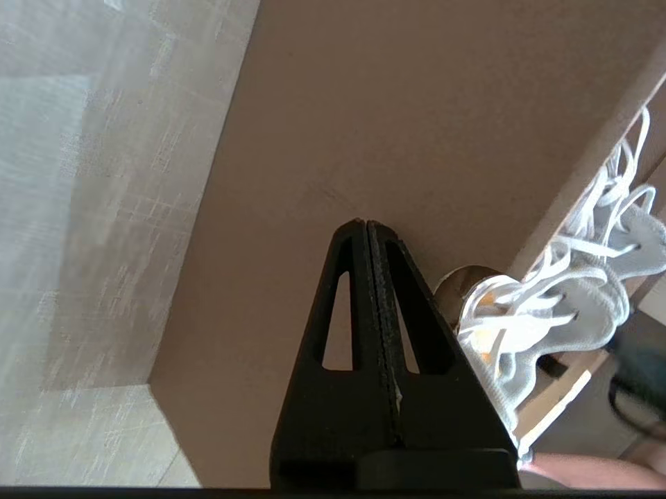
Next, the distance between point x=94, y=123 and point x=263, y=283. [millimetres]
Around 81 millimetres.
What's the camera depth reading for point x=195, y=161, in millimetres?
Around 181 millimetres.
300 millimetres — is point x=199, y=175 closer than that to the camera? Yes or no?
Yes.
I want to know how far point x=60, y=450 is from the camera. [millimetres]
Around 222 millimetres.
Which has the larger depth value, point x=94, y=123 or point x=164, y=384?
Point x=164, y=384.
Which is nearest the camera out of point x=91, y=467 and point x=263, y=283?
Point x=263, y=283.
